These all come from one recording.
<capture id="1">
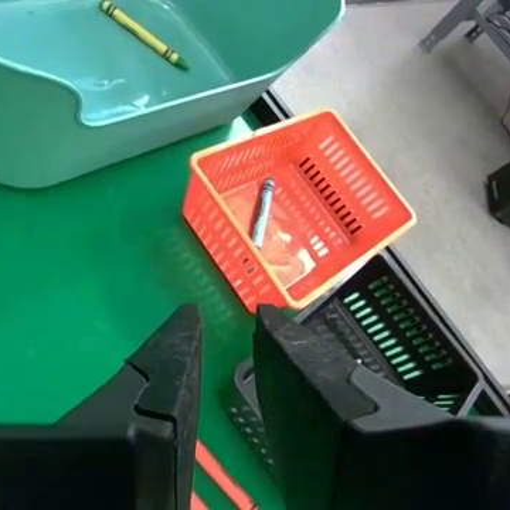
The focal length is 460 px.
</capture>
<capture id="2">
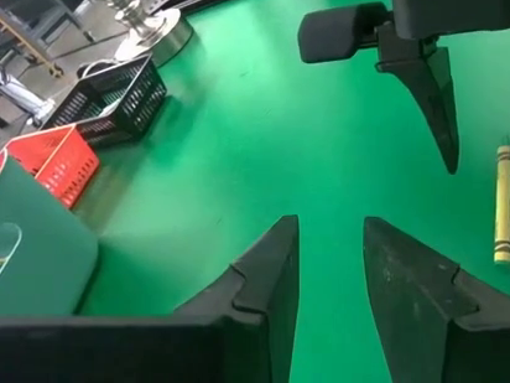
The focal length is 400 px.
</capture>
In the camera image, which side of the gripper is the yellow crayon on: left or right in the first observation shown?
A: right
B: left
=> B
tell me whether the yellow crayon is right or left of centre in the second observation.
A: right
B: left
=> A
